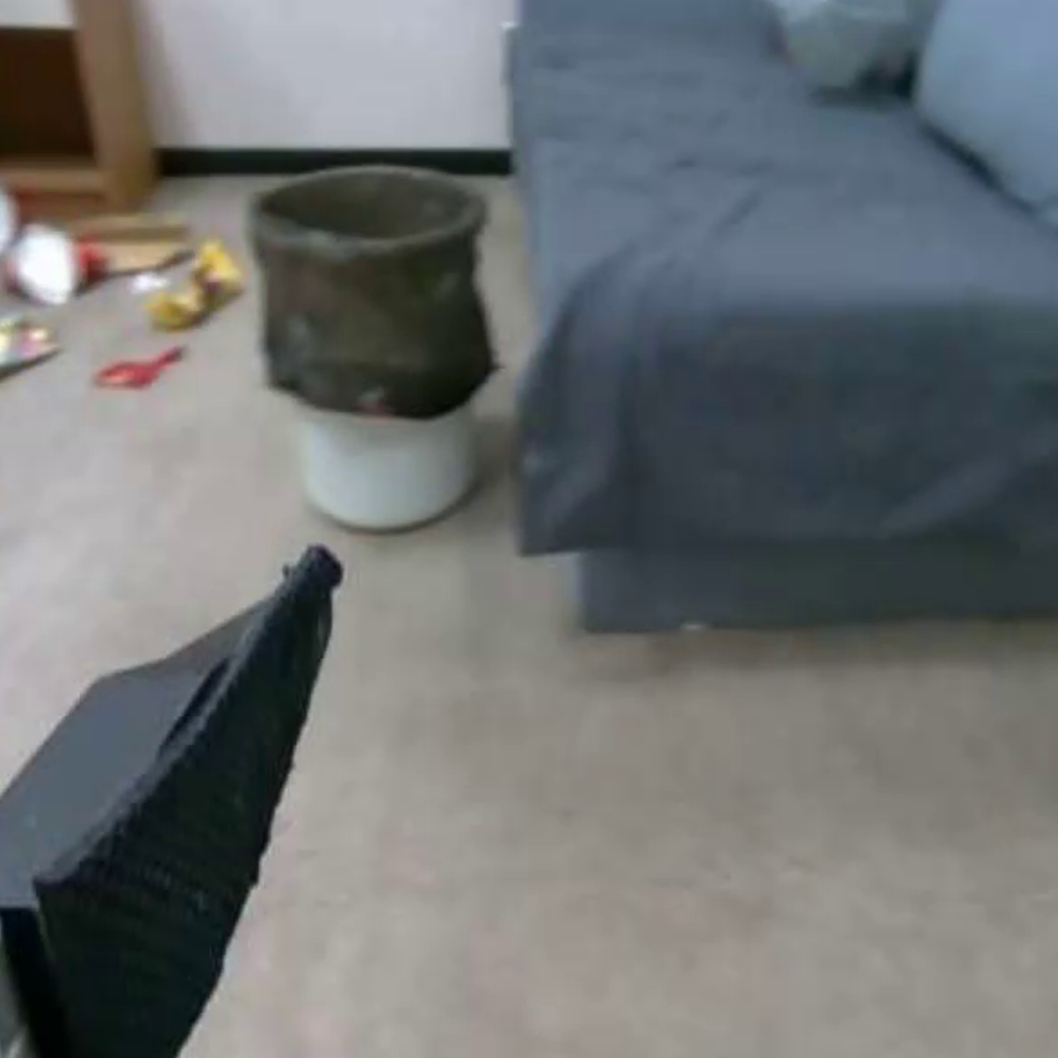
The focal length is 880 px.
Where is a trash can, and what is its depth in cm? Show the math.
Pixel: (375, 322)
Opposite edges: (265, 353), (489, 342)
Size in the image = sqrt((489 - 265)**2 + (353 - 342)**2) = 224 px
Physical size ~ 23.3 cm
Distance from the camera = focal length * physical size / size in the image = 880 * 23.3 / 224 = 91.5 cm
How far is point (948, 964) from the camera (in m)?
0.63
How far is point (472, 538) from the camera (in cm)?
99.8
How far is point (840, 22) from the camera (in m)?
1.21
